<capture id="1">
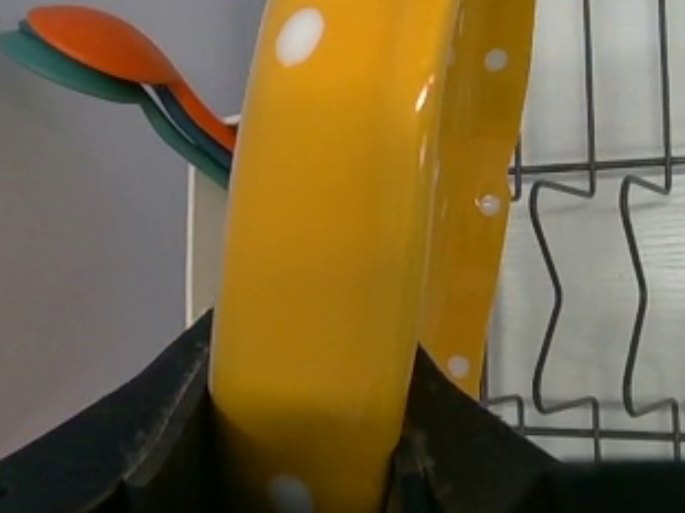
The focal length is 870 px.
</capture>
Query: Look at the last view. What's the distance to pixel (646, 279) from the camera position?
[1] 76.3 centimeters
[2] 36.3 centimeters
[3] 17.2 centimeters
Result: 2
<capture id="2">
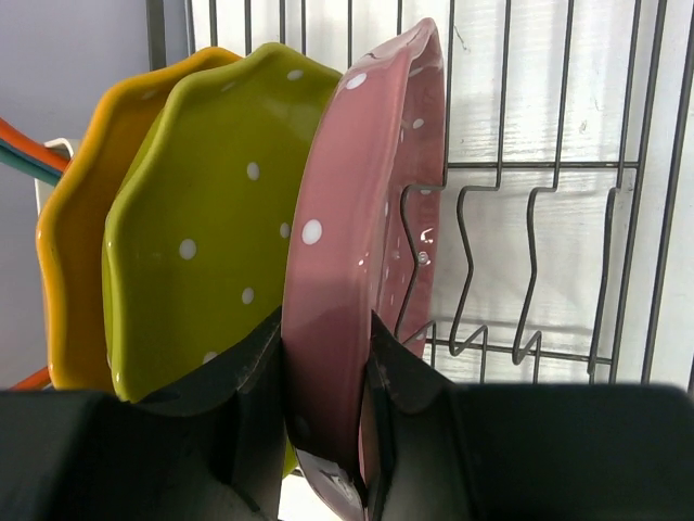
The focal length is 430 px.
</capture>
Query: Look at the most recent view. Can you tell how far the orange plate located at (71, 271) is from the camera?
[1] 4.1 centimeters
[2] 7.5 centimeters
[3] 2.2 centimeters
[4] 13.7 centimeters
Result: 4
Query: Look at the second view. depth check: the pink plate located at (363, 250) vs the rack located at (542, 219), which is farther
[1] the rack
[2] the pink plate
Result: 1
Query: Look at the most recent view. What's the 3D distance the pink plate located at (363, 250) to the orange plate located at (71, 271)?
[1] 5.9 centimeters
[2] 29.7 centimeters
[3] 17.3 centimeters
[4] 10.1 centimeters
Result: 4
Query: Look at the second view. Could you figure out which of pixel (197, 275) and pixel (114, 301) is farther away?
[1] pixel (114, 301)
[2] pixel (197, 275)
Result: 2
